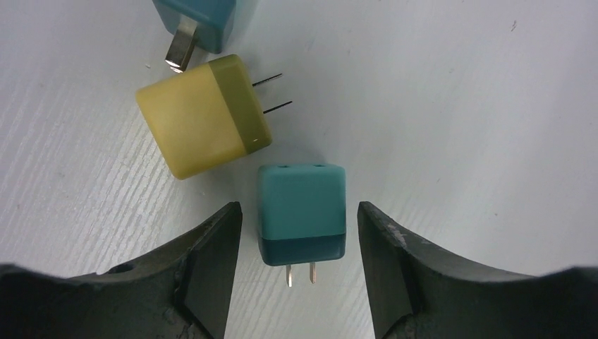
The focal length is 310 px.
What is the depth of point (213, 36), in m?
0.12
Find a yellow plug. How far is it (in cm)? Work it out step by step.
Pixel: (200, 116)
Opposite edges: (154, 137), (256, 97)
Size in pixels = √((256 - 154)² + (137 - 97)²) = 110 px
Physical size ≈ 4.4 cm
Distance from the camera = focal length · physical size / size in pixels = 310 · 4.4 / 110 = 12.4 cm
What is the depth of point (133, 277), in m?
0.06
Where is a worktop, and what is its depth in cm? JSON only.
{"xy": [459, 106], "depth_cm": 18.3}
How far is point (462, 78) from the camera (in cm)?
18.1
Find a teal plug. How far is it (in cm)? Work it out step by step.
Pixel: (302, 212)
Opposite edges: (301, 164), (301, 263)
Size in pixels = 263 - 164 = 99 px
Physical size ≈ 4.6 cm
Distance from the camera = focal length · physical size / size in pixels = 310 · 4.6 / 99 = 14.4 cm
